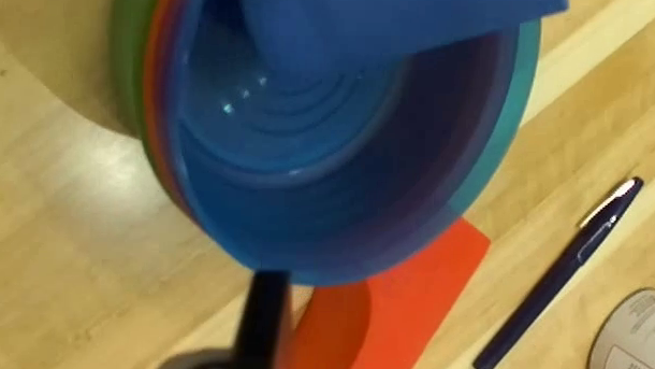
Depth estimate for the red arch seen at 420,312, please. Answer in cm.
30.5
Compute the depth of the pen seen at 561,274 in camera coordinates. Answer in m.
0.417
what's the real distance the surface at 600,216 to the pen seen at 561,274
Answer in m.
0.040
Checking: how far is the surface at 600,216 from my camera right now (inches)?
16.8
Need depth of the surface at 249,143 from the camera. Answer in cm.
24.6
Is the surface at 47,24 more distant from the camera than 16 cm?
Yes.
